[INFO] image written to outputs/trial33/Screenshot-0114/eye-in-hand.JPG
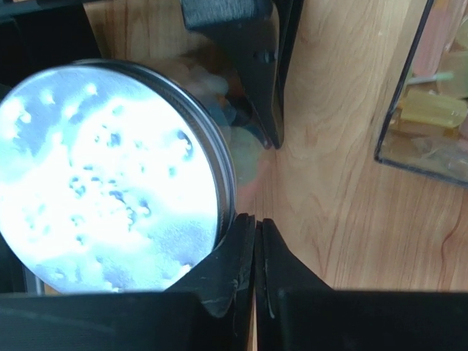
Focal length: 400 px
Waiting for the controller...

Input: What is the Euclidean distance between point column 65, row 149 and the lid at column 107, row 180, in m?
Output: 0.017 m
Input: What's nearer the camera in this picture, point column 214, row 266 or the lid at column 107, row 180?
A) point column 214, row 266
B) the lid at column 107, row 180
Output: A
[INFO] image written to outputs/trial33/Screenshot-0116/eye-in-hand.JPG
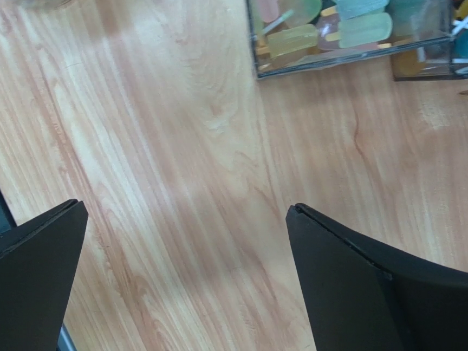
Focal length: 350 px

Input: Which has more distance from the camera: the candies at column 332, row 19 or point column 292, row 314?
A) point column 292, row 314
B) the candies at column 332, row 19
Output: A
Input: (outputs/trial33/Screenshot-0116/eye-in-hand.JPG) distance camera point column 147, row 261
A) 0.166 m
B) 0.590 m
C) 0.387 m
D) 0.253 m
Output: D
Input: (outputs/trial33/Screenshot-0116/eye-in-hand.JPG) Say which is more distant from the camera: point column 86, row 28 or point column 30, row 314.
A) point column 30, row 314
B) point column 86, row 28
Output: B
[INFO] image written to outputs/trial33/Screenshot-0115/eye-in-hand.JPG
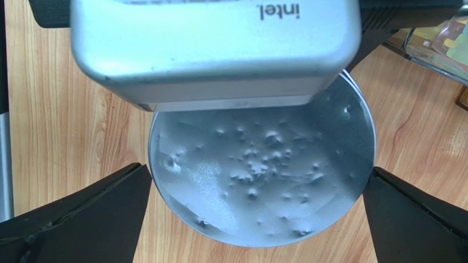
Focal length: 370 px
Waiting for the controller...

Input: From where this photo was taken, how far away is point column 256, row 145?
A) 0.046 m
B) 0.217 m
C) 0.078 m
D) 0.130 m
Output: D
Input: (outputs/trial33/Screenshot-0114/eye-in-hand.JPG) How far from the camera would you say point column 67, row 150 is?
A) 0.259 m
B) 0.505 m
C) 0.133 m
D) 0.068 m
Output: C
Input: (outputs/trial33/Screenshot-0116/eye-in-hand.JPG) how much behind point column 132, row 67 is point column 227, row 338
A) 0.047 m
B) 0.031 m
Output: A
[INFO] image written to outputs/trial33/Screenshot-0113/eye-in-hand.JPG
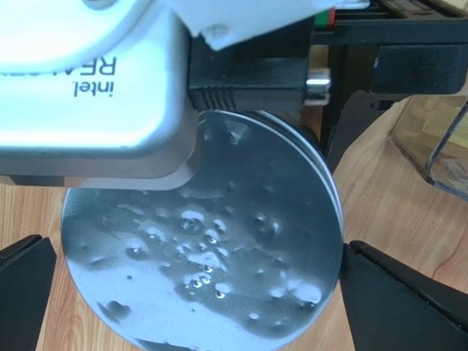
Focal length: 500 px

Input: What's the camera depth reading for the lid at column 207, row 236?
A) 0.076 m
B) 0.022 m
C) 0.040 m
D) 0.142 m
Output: D
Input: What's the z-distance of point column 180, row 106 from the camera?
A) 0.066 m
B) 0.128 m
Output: A
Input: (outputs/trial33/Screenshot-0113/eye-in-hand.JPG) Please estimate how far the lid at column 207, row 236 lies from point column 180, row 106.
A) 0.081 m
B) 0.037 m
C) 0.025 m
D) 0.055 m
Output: A
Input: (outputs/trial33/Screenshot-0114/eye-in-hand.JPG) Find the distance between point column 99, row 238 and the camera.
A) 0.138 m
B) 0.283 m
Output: A
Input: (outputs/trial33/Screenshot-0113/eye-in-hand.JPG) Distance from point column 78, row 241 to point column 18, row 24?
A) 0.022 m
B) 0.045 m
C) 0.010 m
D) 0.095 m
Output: D
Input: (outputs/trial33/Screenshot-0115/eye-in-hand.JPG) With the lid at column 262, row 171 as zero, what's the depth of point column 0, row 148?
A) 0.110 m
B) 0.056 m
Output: A
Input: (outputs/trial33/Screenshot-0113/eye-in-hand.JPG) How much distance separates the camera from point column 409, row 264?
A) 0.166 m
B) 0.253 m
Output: B
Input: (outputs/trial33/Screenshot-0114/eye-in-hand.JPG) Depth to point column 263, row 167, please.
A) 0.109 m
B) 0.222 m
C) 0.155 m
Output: B
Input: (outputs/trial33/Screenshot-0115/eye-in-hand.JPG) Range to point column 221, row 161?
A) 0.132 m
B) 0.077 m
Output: A
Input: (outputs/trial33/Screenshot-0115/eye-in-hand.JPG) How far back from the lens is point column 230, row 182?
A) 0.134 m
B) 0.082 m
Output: A
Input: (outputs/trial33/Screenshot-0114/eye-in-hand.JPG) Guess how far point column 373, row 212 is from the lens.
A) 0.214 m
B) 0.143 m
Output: A
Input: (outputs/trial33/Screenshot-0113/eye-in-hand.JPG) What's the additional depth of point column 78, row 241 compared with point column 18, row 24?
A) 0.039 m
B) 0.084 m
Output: B
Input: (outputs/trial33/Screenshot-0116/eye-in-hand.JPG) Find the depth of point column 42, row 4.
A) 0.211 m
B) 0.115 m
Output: A
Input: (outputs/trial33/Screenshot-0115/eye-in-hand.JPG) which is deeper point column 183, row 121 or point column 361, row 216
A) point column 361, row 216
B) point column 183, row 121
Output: A
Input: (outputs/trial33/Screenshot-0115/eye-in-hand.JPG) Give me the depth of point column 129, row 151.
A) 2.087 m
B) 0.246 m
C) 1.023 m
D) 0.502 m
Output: B
